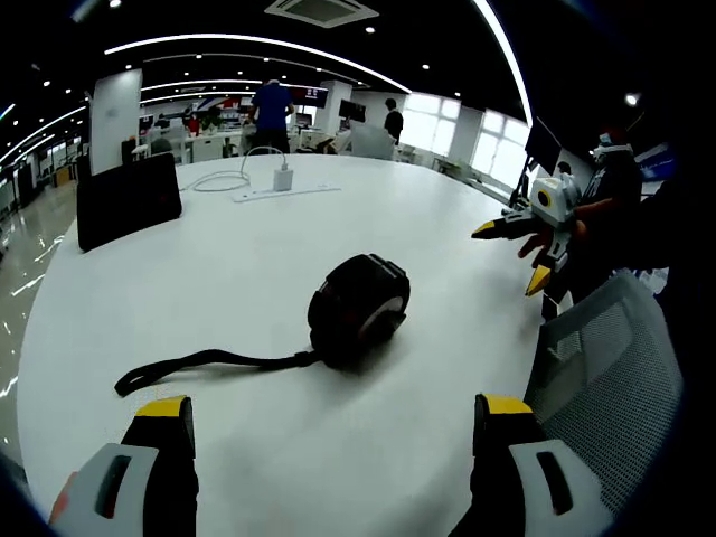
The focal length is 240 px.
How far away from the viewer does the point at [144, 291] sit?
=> 20.5 cm.
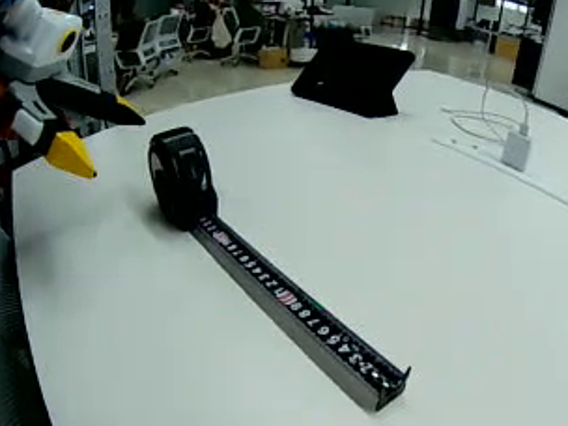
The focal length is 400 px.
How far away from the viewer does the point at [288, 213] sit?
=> 39.6 cm.
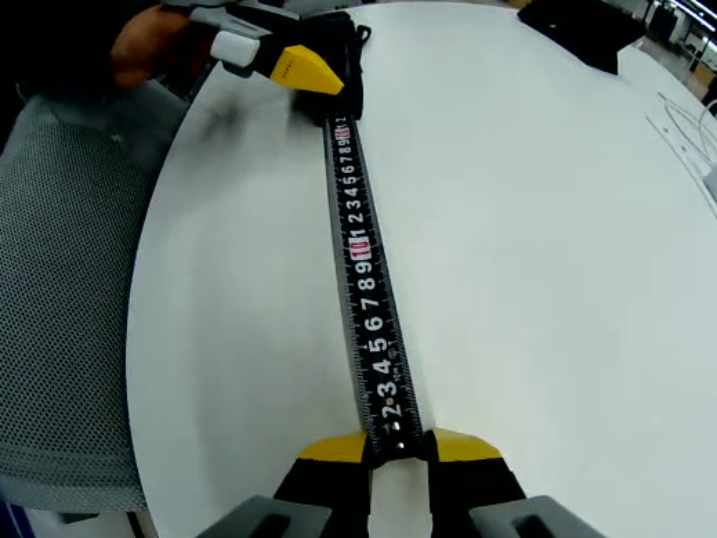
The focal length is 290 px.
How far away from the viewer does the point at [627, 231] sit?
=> 14.4 cm.
